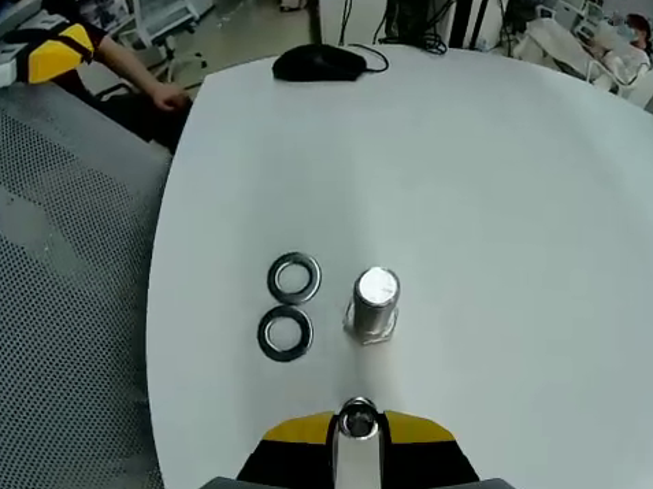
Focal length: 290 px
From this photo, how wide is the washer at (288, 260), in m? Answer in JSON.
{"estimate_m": 0.036}
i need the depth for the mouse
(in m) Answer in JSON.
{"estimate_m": 0.252}
